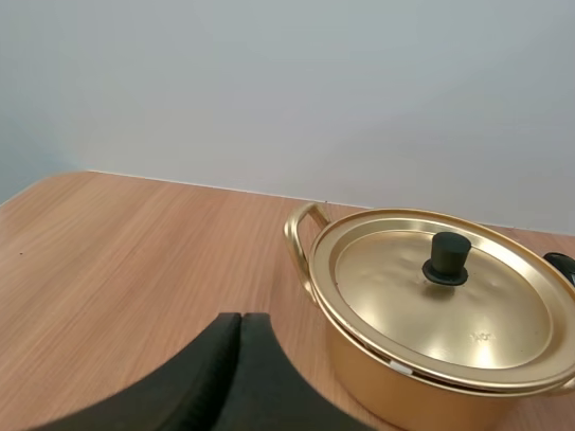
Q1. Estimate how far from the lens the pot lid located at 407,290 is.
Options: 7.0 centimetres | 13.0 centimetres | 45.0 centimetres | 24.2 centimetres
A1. 24.2 centimetres

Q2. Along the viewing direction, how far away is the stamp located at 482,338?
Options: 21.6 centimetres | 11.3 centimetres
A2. 21.6 centimetres

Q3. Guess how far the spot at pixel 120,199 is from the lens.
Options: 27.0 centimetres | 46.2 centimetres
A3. 46.2 centimetres

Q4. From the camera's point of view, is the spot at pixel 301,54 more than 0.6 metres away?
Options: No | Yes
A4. No

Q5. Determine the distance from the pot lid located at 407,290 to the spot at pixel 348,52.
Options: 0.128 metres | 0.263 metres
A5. 0.263 metres

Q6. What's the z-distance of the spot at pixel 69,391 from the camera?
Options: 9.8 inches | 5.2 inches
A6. 9.8 inches

